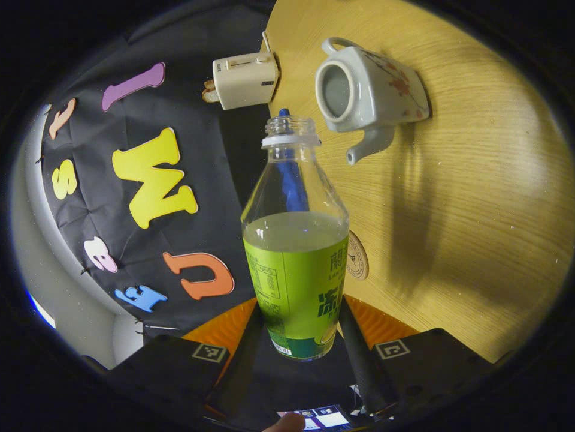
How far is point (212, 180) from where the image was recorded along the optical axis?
558mm

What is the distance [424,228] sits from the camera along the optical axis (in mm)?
139

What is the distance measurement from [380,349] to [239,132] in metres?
0.619

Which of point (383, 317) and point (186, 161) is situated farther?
point (186, 161)

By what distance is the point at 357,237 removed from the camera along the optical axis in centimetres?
26.8

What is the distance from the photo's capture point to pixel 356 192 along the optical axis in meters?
0.238

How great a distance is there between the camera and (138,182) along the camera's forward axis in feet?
1.667

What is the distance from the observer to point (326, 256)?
0.086m

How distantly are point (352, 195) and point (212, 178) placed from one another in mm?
458

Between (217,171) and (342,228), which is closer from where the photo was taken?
(342,228)

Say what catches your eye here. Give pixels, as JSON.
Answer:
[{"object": "teapot", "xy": [365, 90]}]

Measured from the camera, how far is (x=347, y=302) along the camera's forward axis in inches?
4.63

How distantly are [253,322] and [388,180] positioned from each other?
18.4 centimetres

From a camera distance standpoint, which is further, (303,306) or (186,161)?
(186,161)

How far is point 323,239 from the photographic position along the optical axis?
0.085 meters

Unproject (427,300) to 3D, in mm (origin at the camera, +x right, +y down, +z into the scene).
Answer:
(145, 101, 142)

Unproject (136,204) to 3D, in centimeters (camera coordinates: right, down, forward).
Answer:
(-54.7, -4.8, 53.1)

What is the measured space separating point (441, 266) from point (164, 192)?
702 mm
